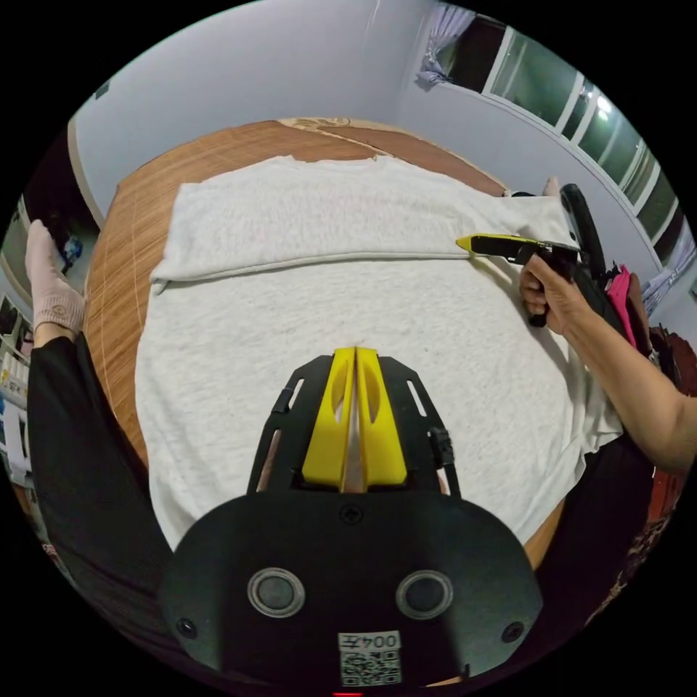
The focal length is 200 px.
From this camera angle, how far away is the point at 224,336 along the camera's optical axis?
18.5 cm

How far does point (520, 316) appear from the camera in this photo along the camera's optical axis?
0.923 ft

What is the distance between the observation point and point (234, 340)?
18.6cm

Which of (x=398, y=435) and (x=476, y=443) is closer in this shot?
(x=398, y=435)

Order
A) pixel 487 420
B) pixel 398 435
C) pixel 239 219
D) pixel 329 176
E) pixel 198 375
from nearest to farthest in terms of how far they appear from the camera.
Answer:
pixel 398 435 < pixel 198 375 < pixel 487 420 < pixel 239 219 < pixel 329 176

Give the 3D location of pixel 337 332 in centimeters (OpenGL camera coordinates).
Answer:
(-1.6, 2.5, -21.1)

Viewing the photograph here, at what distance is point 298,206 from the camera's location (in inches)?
10.97

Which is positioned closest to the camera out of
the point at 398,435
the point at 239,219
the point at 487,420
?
the point at 398,435

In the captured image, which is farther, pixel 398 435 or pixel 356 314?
pixel 356 314

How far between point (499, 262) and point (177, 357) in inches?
21.39

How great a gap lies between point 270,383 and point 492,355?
26.9cm

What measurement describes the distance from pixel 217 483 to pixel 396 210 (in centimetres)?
45.7

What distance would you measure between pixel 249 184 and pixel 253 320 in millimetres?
331

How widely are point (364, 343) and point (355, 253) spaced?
128mm

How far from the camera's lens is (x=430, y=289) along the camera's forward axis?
260mm

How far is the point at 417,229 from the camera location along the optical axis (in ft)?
0.99

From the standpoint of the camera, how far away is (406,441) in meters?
0.07

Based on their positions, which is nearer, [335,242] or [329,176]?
[335,242]

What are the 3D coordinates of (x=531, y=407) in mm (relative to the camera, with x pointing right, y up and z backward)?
(248, -71, -214)

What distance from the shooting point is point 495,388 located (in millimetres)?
217

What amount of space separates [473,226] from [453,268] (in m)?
0.18

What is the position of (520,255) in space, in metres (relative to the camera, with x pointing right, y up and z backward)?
(0.264, 0.157, -0.234)

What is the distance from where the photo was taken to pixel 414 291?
25.3 cm
